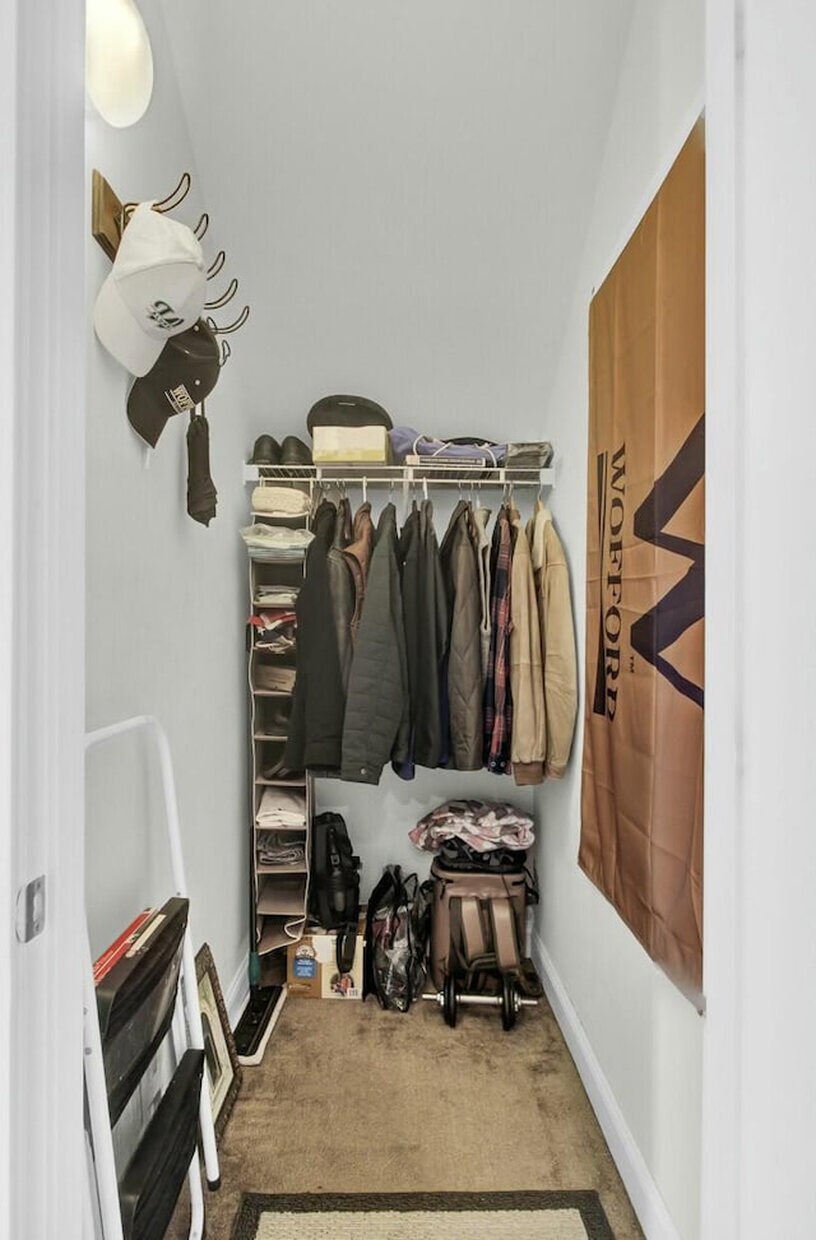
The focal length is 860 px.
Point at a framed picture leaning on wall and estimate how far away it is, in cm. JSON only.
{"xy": [216, 1040], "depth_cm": 200.6}
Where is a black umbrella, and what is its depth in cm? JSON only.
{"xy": [199, 470], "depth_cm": 195.6}
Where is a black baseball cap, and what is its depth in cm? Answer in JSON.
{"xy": [175, 381], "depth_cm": 173.1}
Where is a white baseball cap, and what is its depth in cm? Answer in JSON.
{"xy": [149, 289], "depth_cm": 149.6}
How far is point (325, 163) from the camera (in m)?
2.191
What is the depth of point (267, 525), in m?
2.586
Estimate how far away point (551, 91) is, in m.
2.042
